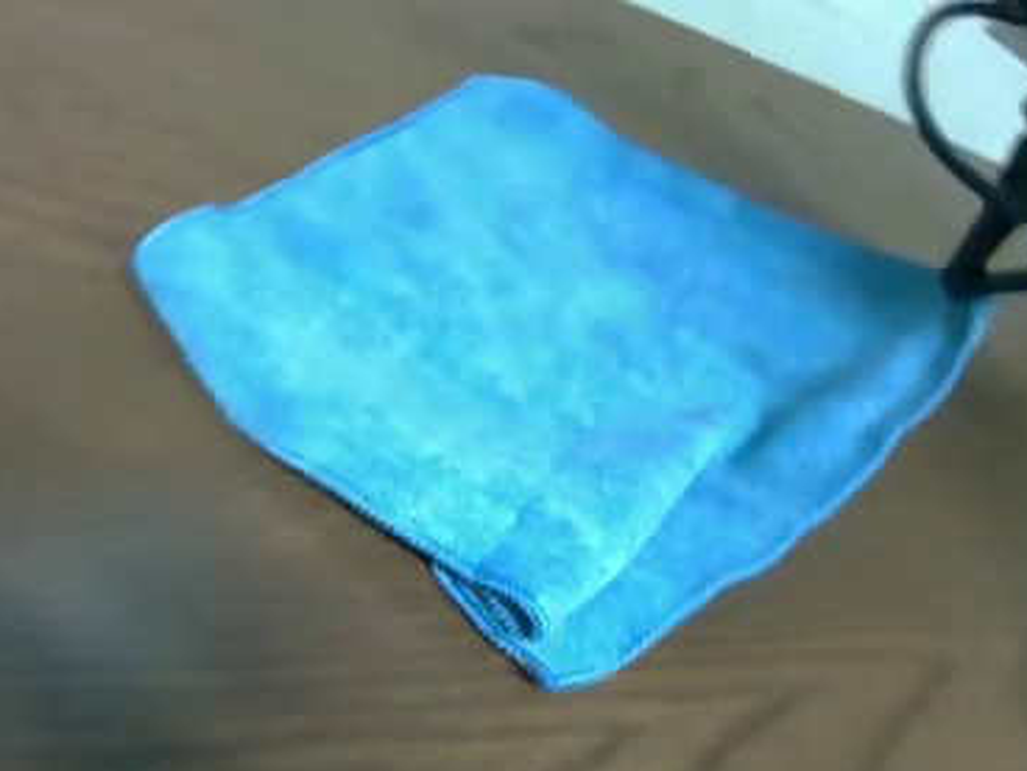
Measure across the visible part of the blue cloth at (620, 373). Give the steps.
Physical size ≈ 25.1 cm
Endpoints: (351, 146), (806, 529)
Apparent size = √((806 − 351)² + (529 − 146)²) = 595 px
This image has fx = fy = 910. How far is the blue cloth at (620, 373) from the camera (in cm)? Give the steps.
Distance = focal length × physical size ÷ apparent size = 910 × 25.1 ÷ 595 = 38.4 cm
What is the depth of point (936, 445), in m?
0.529
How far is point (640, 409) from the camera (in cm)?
38.4
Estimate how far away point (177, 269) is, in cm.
30.3
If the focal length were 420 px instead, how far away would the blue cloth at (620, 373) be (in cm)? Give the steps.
Distance = focal length × physical size ÷ apparent size = 420 × 25.1 ÷ 595 = 17.7 cm
